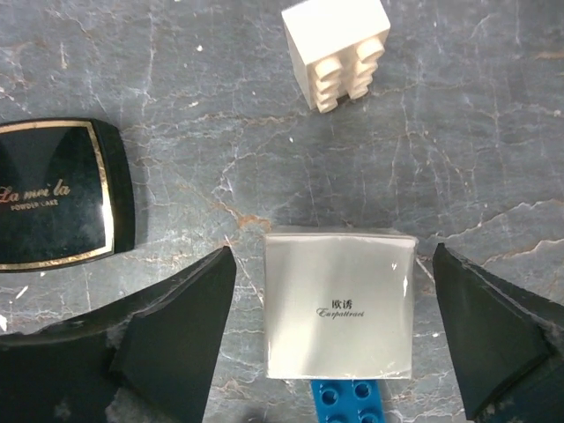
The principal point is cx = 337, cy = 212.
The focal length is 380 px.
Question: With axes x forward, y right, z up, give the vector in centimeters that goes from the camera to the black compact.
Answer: (16.5, -12.5, 0.7)

